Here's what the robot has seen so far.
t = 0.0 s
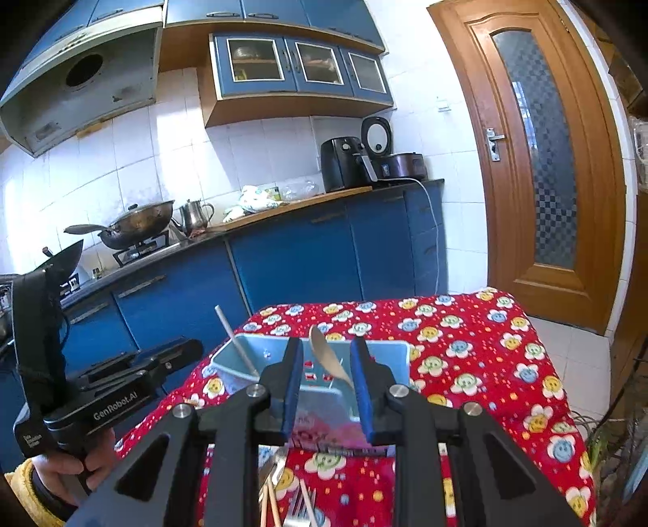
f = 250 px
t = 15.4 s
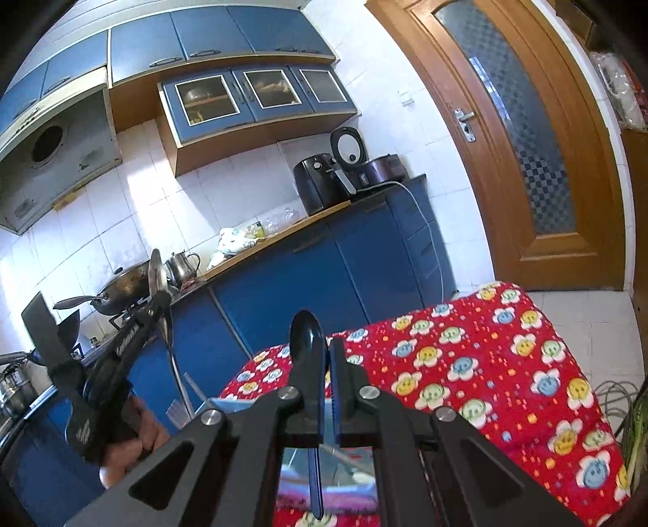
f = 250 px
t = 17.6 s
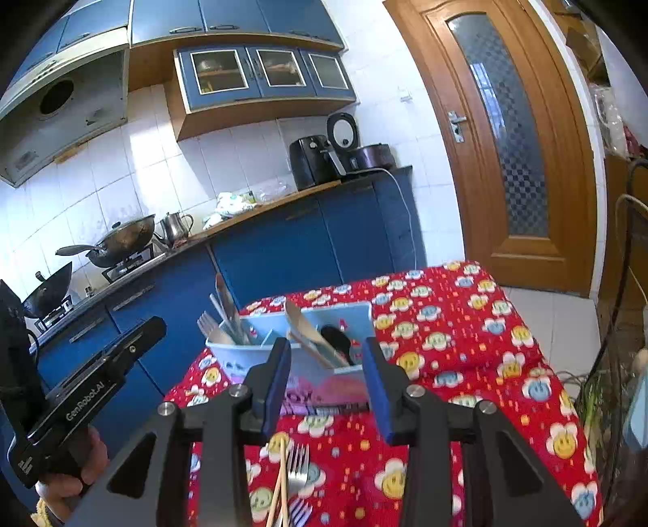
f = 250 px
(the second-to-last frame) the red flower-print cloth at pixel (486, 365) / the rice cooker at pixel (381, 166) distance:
119.7 centimeters
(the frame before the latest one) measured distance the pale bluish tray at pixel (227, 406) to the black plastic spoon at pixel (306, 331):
17.0 centimeters
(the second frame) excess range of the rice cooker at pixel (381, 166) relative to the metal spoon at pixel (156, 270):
96.7 centimeters
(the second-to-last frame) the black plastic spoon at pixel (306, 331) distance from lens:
13.0 centimeters
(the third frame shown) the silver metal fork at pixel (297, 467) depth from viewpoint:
19.7 centimeters
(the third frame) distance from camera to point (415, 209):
145.6 centimeters
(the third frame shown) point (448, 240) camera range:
141.4 centimeters
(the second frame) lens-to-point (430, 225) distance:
129.0 centimeters
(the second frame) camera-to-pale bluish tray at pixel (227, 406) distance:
22.5 centimeters
